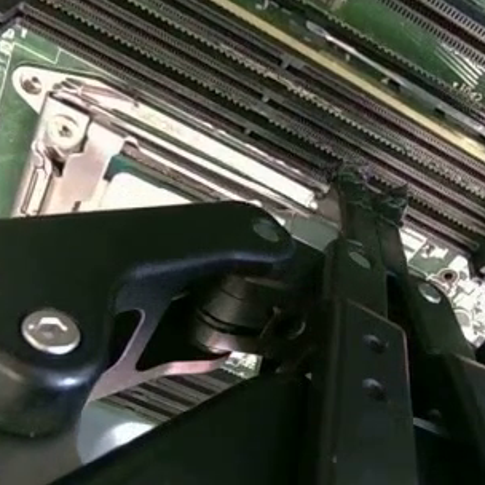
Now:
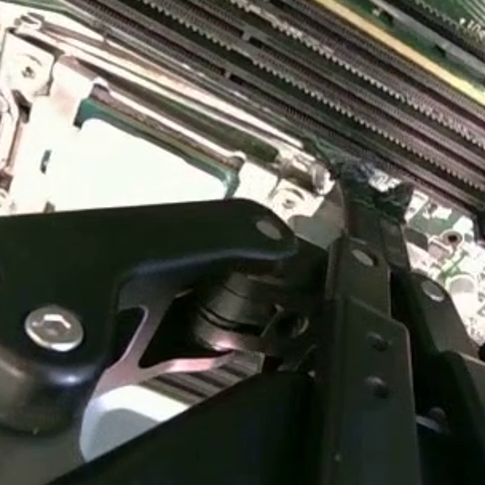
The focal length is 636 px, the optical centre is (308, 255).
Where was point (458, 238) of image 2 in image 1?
[454, 275]
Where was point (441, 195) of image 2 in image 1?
[438, 236]
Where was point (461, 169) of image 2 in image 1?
[456, 213]
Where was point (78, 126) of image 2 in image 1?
[108, 180]
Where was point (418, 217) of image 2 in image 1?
[417, 257]
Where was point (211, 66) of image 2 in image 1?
[232, 124]
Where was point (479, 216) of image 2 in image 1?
[473, 255]
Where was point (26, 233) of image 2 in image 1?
on the gripper
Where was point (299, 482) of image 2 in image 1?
on the gripper
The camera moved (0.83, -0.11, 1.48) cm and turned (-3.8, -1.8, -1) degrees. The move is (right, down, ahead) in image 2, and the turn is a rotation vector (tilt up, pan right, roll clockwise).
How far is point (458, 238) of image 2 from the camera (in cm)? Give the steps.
Same point in image 1: (454, 275)
Lens distortion: small
Corrected for the turn = (454, 275) rotated by (3.8, 1.8, 1) degrees = (475, 236)
Shift in x = 475 − 458 = 17 px
Pixels from centre = 475 − 308 = 167 px
Depth = (focal length × move right − pixels from centre × move ahead) / shift = (636 × 0.83 − 167 × 1.48) / 17 = (527.88 − 247.16) / 17 = 280.72 / 17 = 16.5 cm
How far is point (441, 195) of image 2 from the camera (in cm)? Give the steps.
Same point in image 1: (438, 236)
Lens distortion: small
Corrected for the turn = (438, 236) rotated by (3.8, 1.8, 1) degrees = (460, 196)
Shift in x = 460 − 441 = 19 px
Pixels from centre = 460 − 308 = 152 px
Depth = (focal length × move right − pixels from centre × move ahead) / shift = (636 × 0.83 − 152 × 1.48) / 19 = (527.88 − 224.96) / 19 = 302.92 / 19 = 15.9 cm
